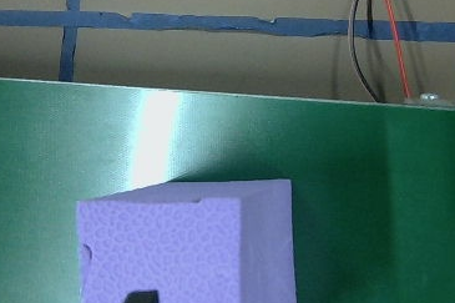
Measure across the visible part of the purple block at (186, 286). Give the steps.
Physical span ≈ 7.8 cm
Endpoints: (79, 290), (294, 283)
Span in pixels = √((294 - 79)² + (290 - 283)²) = 215 px
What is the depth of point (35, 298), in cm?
26.2
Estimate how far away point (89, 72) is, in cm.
34.6
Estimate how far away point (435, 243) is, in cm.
21.6
